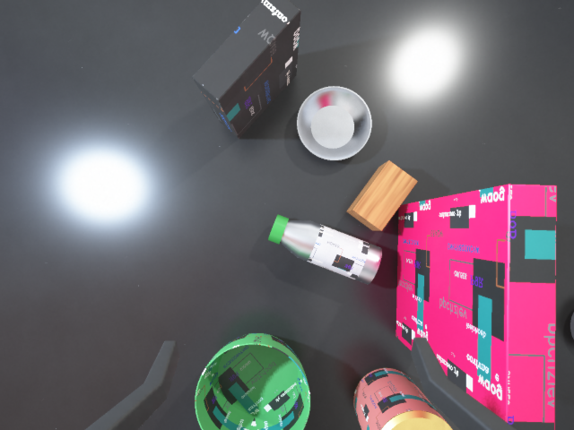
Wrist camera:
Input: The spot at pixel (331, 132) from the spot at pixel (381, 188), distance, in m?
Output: 0.091
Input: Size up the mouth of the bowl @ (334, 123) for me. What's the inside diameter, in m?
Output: 0.080
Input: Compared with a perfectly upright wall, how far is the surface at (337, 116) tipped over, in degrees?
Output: 90
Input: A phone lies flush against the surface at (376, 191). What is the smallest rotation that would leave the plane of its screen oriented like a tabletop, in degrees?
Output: 0
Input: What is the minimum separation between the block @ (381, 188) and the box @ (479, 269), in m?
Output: 0.007
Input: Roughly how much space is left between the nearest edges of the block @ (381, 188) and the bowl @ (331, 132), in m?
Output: 0.029
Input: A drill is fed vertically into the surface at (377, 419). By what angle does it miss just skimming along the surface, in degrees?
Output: 0
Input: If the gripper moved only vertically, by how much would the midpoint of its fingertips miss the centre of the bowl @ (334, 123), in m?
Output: 0.168
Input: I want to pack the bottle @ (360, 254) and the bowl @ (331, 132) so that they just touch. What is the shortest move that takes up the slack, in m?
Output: 0.069
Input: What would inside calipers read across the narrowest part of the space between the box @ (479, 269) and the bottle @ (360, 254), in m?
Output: 0.025
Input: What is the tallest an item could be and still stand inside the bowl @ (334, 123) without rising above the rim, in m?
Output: 0.016
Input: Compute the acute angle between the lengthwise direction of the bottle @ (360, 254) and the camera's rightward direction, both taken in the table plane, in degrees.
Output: 21
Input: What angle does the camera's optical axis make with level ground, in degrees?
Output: 88
